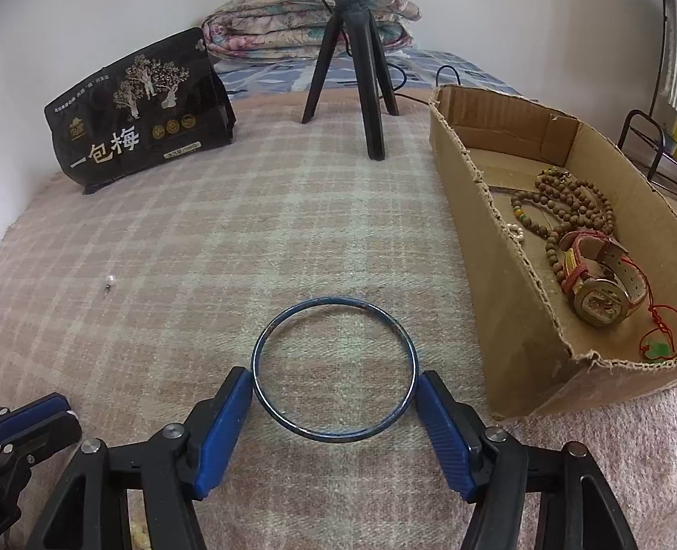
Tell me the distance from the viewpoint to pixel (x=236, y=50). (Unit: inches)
It's about 31.3 inches away.
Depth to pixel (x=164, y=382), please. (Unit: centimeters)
12.5 centimeters.
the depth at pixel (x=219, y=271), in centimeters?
The camera is 17.1 centimeters from pixel (x=219, y=271).
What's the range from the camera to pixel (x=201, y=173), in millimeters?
I'd estimate 262 millimeters.
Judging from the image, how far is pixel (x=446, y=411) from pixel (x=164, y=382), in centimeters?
They're about 12.7 centimeters apart.
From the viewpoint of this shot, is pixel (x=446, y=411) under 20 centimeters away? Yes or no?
Yes
